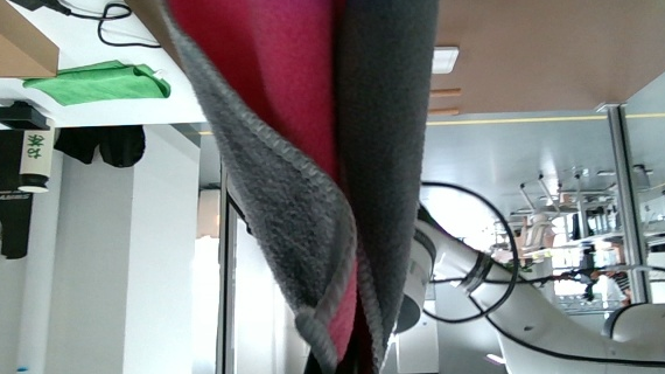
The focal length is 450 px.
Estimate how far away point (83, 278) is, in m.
2.306
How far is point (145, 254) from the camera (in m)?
2.508
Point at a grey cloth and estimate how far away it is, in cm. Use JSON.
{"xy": [298, 210], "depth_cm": 13.6}
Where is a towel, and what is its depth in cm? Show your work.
Location: (109, 80)
Edges: (33, 88), (156, 77)
Span in pixels = √((156 − 33)² + (88 − 77)²) = 123 px
Real span ≈ 30.2 cm
Depth = focal length × real span / span in pixels = 450 × 30.2 / 123 = 110.5 cm
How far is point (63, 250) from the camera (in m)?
2.320
